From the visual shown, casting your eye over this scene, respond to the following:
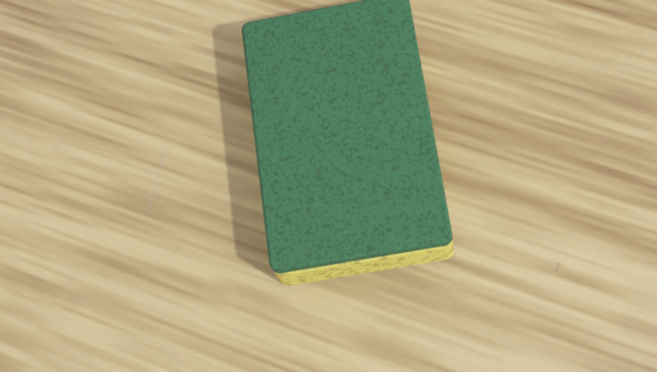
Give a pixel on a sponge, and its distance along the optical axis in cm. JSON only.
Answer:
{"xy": [345, 142], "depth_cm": 38.1}

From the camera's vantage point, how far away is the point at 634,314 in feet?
1.216

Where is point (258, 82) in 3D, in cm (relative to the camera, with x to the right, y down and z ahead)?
(-2.6, -3.9, 39.4)

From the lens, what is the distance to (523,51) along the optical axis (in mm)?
410

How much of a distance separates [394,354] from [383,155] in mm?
71

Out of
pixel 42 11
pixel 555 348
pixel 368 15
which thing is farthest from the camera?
pixel 42 11

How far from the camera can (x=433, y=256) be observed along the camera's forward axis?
0.378 metres

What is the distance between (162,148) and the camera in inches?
16.42

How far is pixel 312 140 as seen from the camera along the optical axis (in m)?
0.383

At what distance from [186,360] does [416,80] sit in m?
0.133

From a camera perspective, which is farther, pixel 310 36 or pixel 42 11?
pixel 42 11

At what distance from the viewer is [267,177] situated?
380 mm

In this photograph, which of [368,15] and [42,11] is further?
[42,11]

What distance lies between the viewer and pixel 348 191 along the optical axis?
14.74 inches

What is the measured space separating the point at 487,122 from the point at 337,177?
66 mm

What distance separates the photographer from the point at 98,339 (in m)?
0.394

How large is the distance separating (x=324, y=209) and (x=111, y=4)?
141 mm

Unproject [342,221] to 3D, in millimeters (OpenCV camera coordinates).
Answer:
(5, 12, 371)
